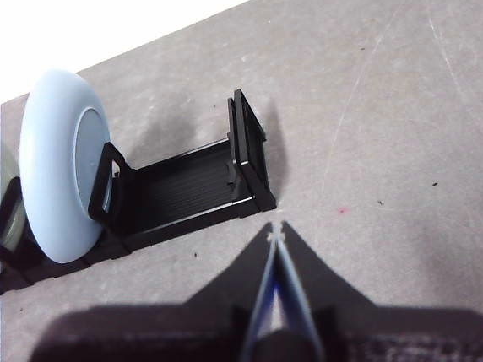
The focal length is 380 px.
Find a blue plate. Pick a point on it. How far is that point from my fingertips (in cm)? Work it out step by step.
Where the fingertips would meet: at (276, 231), depth ≈ 13.4 cm
Blue plate: at (59, 168), depth ≈ 32.6 cm
Forward = object depth - fingertip depth = 32.6 - 13.4 = 19.2 cm
Right of the fingertips ≈ -18.5 cm
Down from the fingertips ≈ -1.7 cm
Straight-line distance = √(forward² + right² + down²) = √(19.2² + (-18.5)² + (-1.7)²) = 26.7 cm
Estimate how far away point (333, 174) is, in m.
0.405
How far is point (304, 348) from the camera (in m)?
0.081
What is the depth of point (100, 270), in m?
0.427
